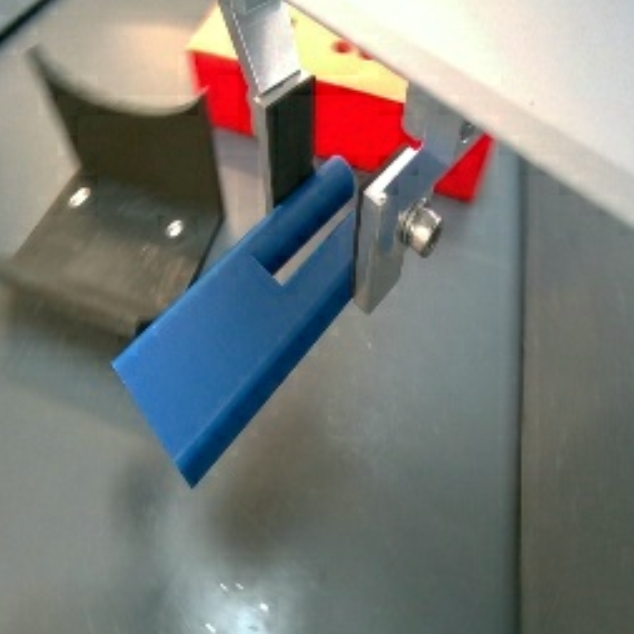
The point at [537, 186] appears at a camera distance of 285mm.
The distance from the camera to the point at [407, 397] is 226mm.
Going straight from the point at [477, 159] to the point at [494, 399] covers 128mm.
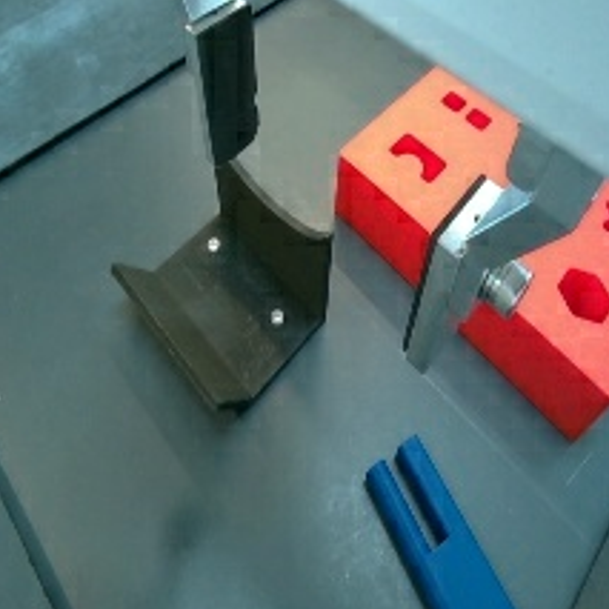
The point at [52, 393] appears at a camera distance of 314mm.
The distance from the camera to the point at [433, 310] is 107mm.
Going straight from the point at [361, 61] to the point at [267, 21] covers 124mm.
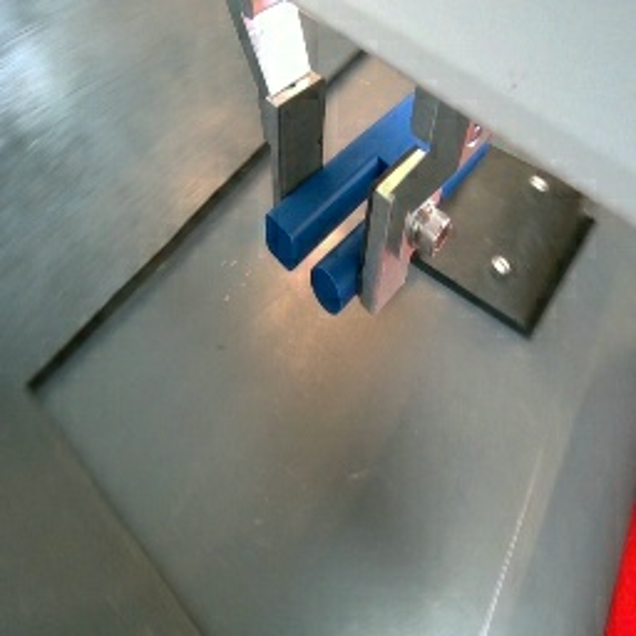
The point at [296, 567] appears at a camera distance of 186mm.
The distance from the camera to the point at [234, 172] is 302mm.
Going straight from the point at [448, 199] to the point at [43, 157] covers 269mm.
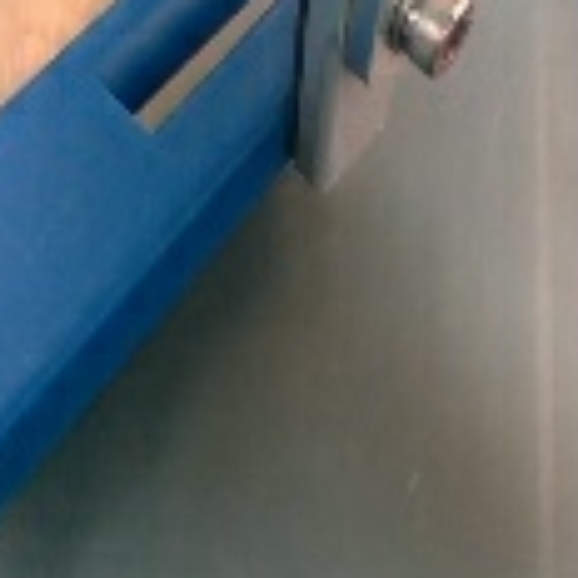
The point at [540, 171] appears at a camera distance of 168mm.
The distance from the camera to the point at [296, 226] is 159mm.
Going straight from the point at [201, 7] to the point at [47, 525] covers 78mm.
